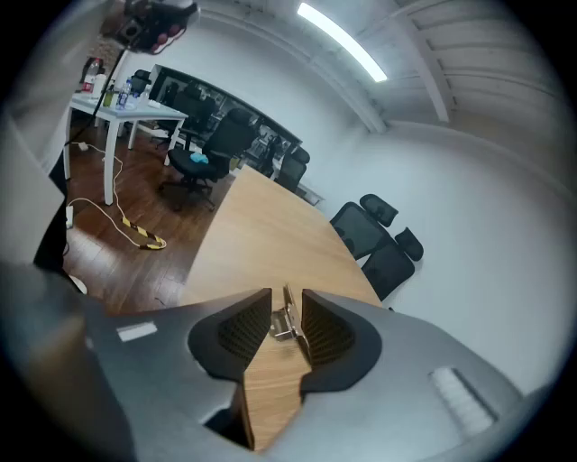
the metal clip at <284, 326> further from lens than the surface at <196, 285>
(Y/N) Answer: Y
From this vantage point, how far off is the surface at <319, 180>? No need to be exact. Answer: 2.3 metres
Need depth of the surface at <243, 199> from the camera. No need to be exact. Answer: 0.4 metres
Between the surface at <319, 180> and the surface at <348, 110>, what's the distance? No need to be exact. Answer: 1.3 metres
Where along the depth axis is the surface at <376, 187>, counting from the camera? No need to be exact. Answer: 1.3 metres
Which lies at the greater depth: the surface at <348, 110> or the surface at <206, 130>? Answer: The surface at <206, 130>
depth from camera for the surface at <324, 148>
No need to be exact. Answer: 2.1 metres
